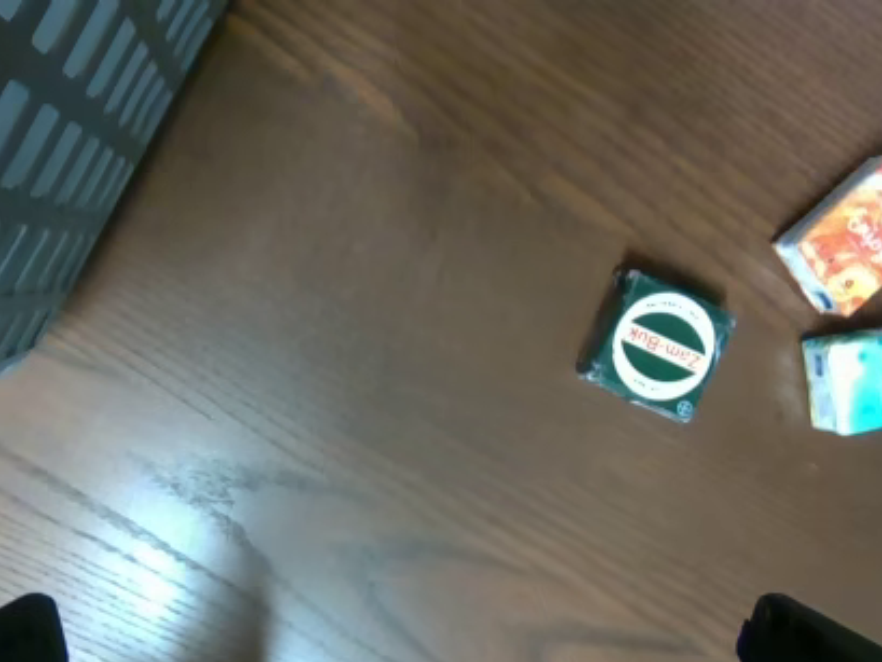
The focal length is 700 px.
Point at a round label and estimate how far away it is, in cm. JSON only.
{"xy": [663, 335], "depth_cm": 36.2}
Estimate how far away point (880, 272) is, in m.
0.364
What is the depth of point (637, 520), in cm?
40.1
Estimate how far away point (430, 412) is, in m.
0.383
